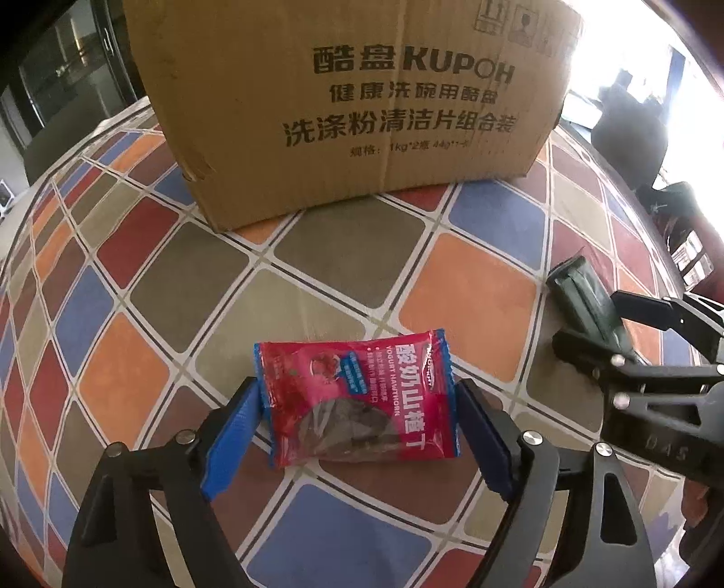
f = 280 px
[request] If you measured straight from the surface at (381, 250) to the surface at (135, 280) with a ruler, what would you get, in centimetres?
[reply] 15.9cm
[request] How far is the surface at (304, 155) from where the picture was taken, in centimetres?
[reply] 11.7cm
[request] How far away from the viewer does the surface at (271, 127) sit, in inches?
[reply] 3.8in
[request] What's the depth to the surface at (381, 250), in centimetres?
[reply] 14.7cm
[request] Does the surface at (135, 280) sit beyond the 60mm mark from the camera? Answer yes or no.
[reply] Yes
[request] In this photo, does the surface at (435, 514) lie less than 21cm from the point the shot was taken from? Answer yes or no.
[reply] Yes
